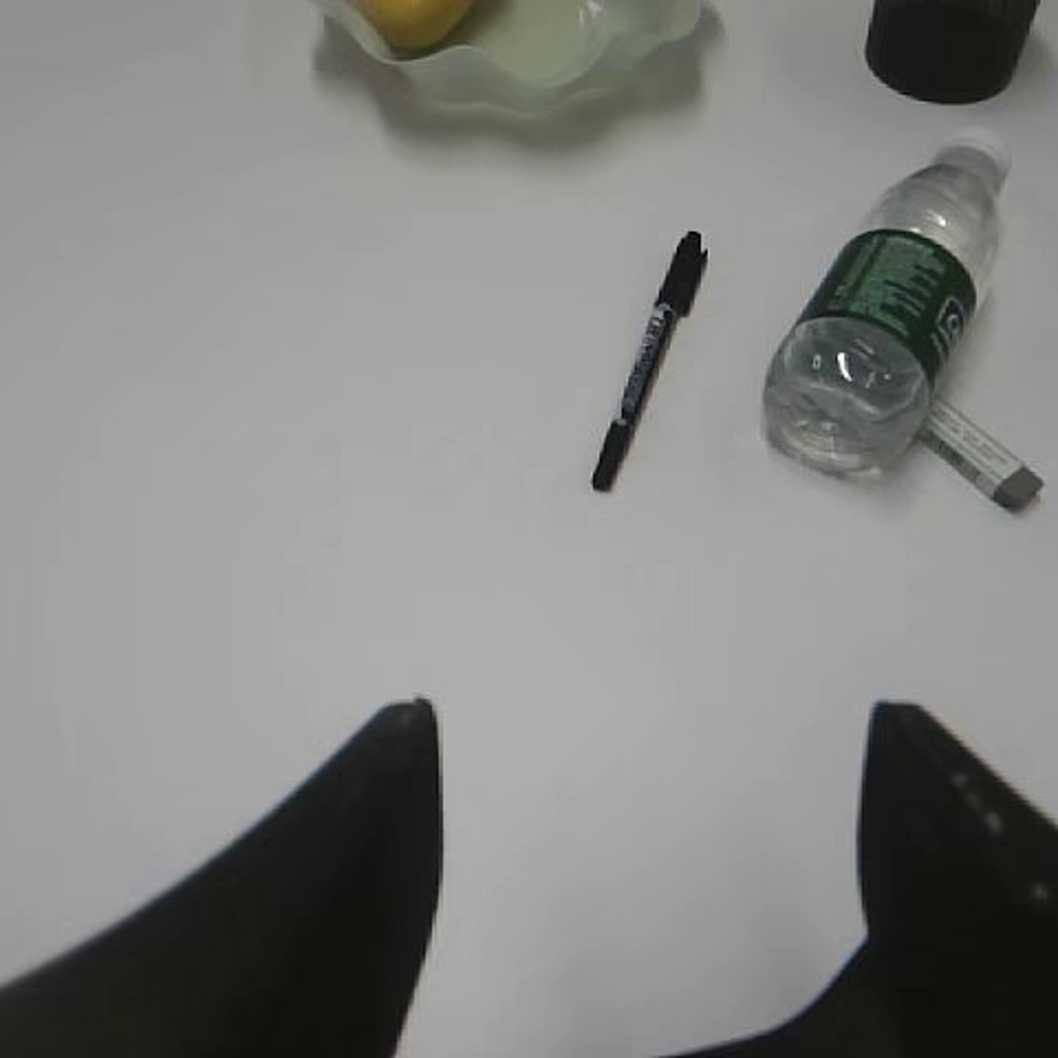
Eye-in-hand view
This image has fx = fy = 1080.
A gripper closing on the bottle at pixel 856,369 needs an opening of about 5.4 centimetres.
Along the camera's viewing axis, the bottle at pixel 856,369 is 38.9 centimetres out.
